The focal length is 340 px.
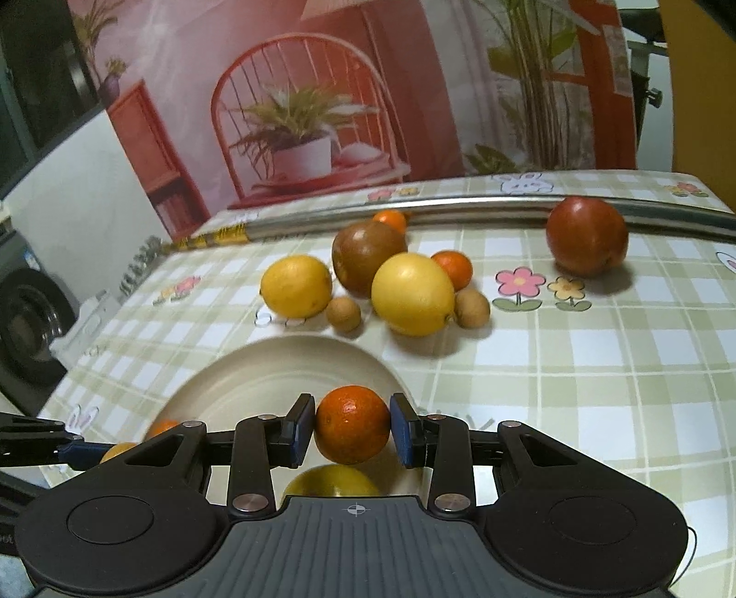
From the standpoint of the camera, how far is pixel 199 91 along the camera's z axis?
23.66 inches

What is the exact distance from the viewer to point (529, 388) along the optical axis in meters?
0.189

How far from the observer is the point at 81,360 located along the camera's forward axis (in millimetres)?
404

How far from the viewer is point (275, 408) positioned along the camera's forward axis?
0.231m

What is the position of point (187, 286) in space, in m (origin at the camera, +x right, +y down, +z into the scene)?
(-0.232, -0.049, 0.442)

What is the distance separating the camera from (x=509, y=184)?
1.301ft

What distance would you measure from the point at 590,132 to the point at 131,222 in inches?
60.75

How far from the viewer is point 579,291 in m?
0.228

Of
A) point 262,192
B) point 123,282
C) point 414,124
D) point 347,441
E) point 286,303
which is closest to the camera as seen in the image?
point 347,441

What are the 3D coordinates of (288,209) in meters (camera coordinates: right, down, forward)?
(-0.109, -0.187, 0.545)

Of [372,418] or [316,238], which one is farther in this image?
[316,238]

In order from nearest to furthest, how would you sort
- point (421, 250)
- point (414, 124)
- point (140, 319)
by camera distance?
1. point (421, 250)
2. point (140, 319)
3. point (414, 124)

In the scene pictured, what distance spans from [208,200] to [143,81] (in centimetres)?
39.3

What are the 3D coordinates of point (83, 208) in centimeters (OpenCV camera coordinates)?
(-113.4, -47.5, 105.4)

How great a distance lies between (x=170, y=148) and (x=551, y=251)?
88.2 centimetres

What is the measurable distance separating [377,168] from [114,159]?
3.640ft

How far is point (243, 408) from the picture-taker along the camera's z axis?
9.42 inches

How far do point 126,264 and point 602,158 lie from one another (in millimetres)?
1641

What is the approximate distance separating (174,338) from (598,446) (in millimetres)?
397

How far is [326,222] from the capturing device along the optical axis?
412 mm

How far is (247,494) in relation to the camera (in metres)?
0.060

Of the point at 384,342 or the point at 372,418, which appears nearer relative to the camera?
the point at 372,418

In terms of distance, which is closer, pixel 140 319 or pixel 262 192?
pixel 140 319
